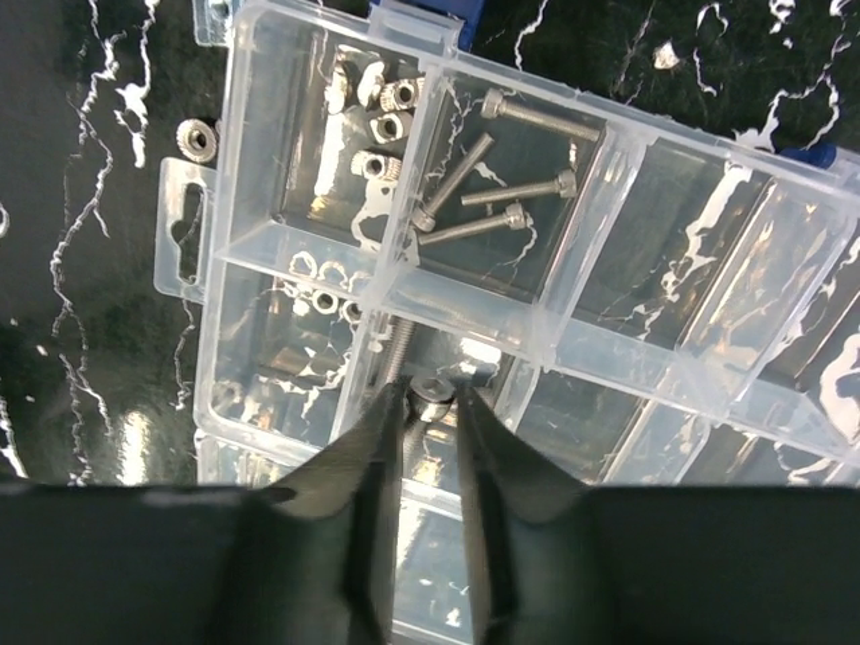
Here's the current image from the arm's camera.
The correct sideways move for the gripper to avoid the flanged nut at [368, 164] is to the right.
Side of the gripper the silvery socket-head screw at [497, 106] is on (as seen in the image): right
